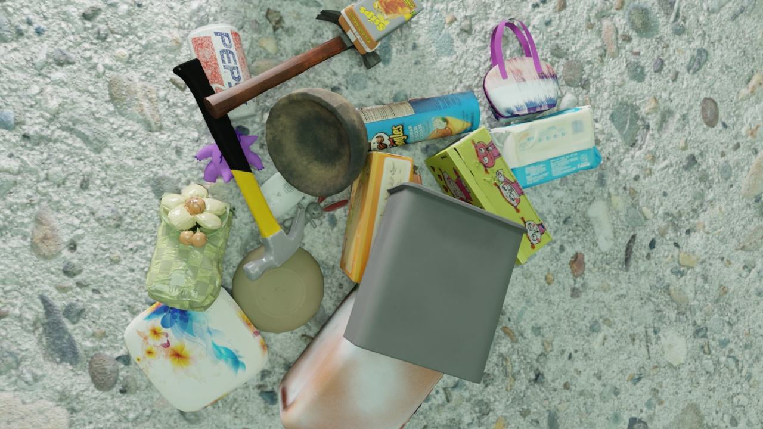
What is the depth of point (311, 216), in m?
0.885
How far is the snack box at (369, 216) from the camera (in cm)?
86.7
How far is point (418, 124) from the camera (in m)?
0.861
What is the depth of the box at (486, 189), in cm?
91.0
